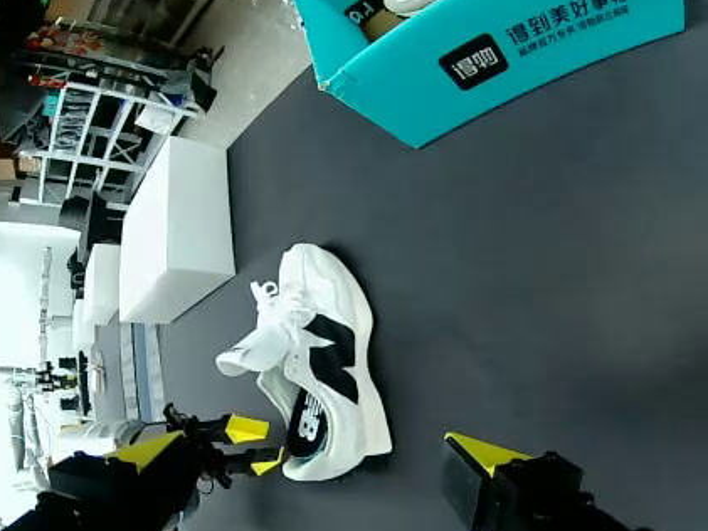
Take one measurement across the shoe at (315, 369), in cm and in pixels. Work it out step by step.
Real size ≈ 24.2 cm
Edge pixels: (262, 283), (369, 454)
Apparent size = sqrt((369 - 262)^2 + (454 - 283)^2) = 202 px
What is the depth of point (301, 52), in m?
1.840
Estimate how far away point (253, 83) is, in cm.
225.9
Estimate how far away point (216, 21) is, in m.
3.092
